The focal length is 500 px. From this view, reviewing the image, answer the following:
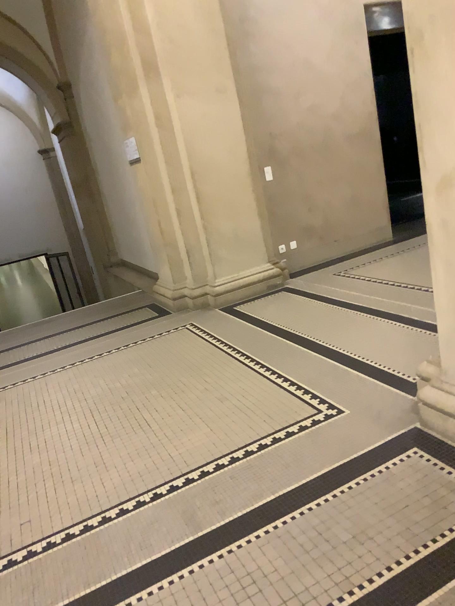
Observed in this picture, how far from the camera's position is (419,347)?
319 centimetres

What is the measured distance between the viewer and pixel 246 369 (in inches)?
136

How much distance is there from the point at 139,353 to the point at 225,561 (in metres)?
2.60

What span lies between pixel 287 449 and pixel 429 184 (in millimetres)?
1363

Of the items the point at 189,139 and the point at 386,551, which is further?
the point at 189,139

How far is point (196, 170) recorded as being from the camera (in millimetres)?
4934

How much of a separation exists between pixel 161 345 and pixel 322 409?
6.36 ft

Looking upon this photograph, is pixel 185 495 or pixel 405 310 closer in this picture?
pixel 185 495

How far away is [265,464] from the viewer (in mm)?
2352

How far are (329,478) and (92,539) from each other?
1.03m

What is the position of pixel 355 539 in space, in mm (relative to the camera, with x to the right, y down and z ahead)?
(462, 871, 1792)

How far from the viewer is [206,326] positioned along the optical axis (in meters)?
4.53

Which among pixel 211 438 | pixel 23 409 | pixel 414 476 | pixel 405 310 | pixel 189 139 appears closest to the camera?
pixel 414 476

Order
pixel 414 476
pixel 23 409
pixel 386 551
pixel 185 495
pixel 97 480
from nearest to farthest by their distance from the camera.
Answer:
pixel 386 551 → pixel 414 476 → pixel 185 495 → pixel 97 480 → pixel 23 409

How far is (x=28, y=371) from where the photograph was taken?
14.2 ft

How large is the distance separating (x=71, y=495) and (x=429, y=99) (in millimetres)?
2354

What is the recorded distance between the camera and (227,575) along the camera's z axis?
1759 mm

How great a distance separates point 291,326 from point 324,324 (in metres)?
0.27

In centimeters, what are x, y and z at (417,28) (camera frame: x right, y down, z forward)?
(70, -98, 184)

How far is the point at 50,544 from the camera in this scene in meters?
2.12

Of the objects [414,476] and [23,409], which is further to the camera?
[23,409]

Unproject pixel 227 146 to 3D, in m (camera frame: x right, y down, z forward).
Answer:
(0.01, -1.46, 4.88)

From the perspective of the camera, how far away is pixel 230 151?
488 centimetres
